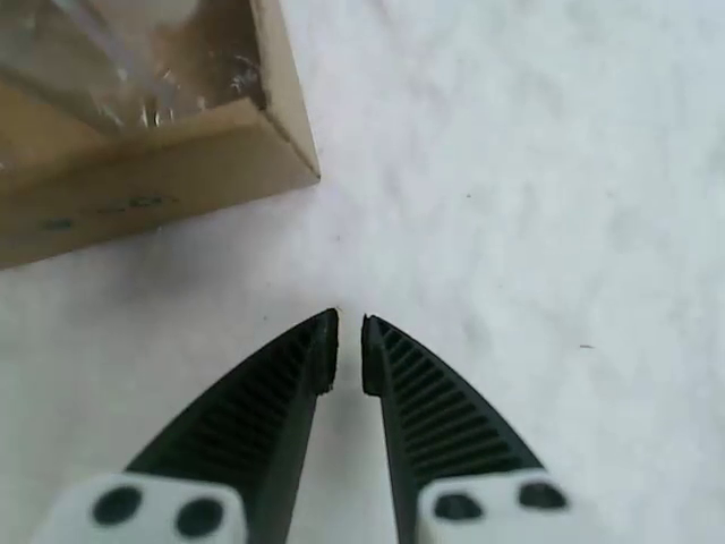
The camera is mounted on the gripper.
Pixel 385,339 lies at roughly 12.6 centimeters from the camera.
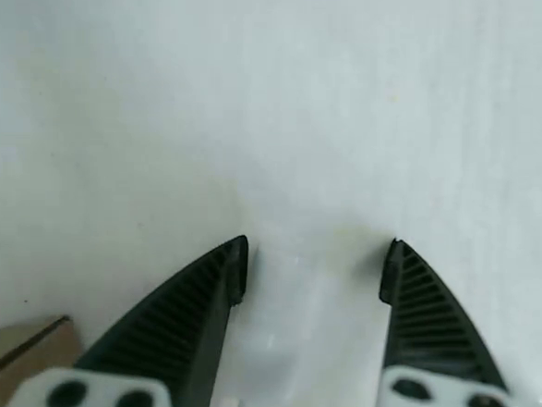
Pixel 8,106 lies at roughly 15.6 centimeters from the camera.
